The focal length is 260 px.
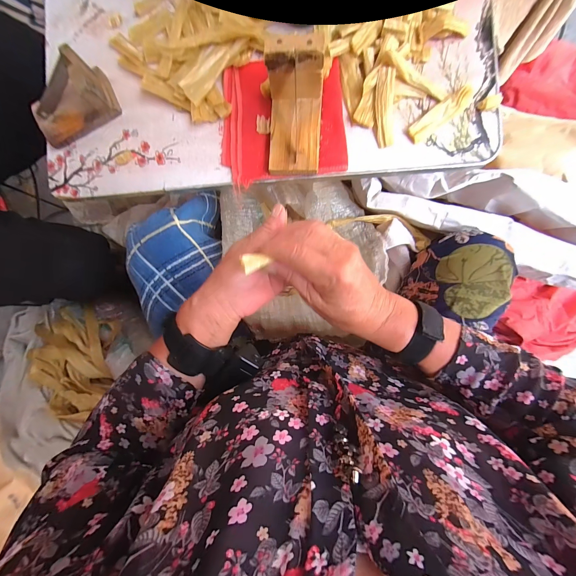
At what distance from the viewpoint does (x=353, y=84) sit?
331 mm

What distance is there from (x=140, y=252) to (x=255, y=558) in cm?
35.0

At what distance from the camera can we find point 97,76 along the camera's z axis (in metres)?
0.358

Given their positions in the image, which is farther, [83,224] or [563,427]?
[83,224]

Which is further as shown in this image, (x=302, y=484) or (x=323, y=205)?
(x=323, y=205)

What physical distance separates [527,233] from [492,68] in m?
0.234

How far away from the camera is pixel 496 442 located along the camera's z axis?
192 mm

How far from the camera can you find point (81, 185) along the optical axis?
15.02 inches

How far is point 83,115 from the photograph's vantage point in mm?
364

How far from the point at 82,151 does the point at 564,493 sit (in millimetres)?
616

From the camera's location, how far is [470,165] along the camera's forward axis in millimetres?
324

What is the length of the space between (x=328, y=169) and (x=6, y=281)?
746mm

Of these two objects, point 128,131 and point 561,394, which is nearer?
point 561,394

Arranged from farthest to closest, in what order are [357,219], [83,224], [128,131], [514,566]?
[83,224]
[357,219]
[128,131]
[514,566]

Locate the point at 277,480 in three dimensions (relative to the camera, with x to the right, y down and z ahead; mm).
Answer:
(-6, 116, 159)

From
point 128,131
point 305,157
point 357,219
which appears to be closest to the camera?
point 305,157

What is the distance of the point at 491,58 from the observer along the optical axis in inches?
12.78

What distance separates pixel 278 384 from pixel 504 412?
0.203 m

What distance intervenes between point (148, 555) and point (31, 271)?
2.461 feet

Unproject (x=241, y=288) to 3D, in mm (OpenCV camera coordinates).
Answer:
(-47, 0, 267)

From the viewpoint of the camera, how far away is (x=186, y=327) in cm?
26.1

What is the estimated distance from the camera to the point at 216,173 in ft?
1.163

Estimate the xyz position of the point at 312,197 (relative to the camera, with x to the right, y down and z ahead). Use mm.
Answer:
(42, -154, 450)
